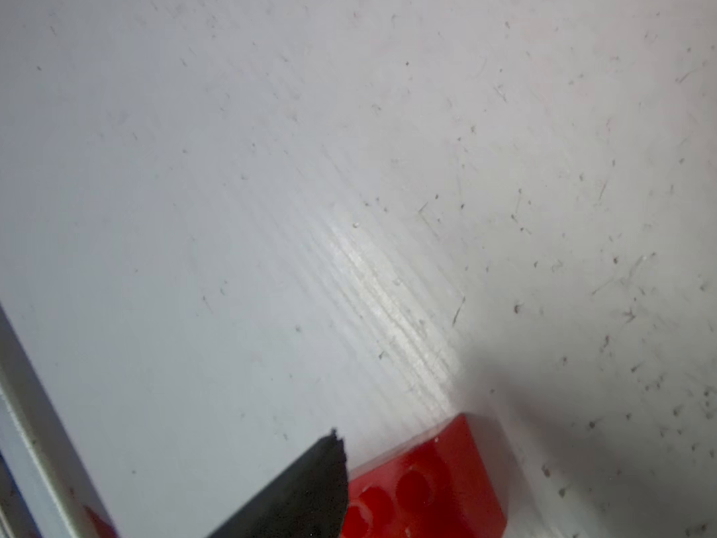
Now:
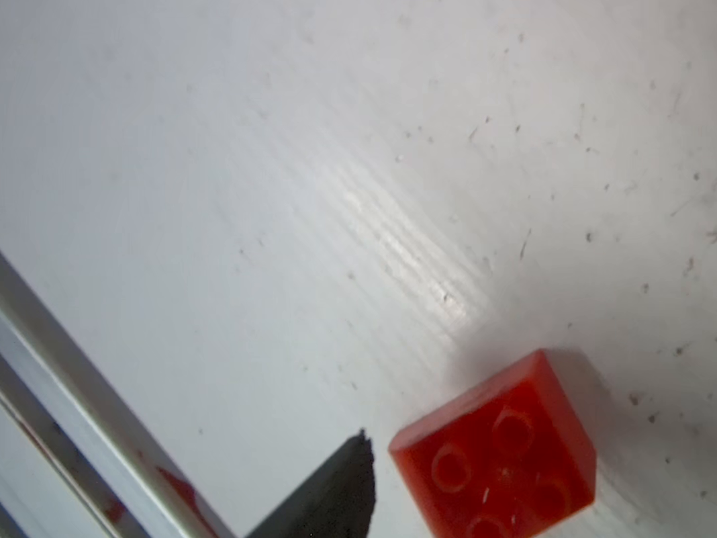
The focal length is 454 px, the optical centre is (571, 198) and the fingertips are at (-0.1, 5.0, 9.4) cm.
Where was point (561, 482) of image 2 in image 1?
out of view
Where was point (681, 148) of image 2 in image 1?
[603, 234]
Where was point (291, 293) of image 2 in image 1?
[242, 340]
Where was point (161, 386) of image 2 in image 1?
[106, 423]
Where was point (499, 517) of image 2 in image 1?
out of view
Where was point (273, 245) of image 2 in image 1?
[233, 295]
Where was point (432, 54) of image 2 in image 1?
[395, 137]
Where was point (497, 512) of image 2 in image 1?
out of view
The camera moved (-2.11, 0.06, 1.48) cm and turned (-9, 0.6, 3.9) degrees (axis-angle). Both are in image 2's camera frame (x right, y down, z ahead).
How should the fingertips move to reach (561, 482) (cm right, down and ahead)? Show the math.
Same point in image 1: out of view, so can't triangulate
Estimated depth ≈ 10.2 cm
Right of the camera ≈ -0.2 cm
Down from the camera ≈ 6.0 cm
From the fingertips = (right, down, depth) - fingertips = (-0.2, 6.0, 10.2) - (-0.1, 5.0, 9.4) = (-0.1, 1.0, 0.8) cm
Would closing now pinch that exact spot? maybe
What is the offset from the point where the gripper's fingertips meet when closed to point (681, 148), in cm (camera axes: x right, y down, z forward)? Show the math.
Same point in image 1: (603, 234)
Lens distortion: small
With the camera's turn undone = (603, 234) rotated by (9, -0.6, -3.9) degrees = (598, 160)
Disparity in x = 598 - 681 = -83 px
Pixels from centre = 598 - 571 = 27 px
Depth = (focal length * move right - pixels from centre * move ahead) / disparity = (454 * (-2.11) - 27 * 1.48) / (-83) = (-957.94 - 39.96) / (-83) = -997.9 / (-83) = 12.0 cm
Right of the camera = (x - centre x) * depth / focal length = (681 - 571) * 12.0 / 454 = 2.9 cm
Down from the camera = (y - centre y) * depth / focal length = (148 - 198) * 12.0 / 454 = -1.3 cm
From the fingertips = (right, down, depth) - fingertips = (2.9, -1.3, 12.0) - (-0.1, 5.0, 9.4) = (3.0, -6.3, 2.6) cm
Would closing now pinch that exact spot? no
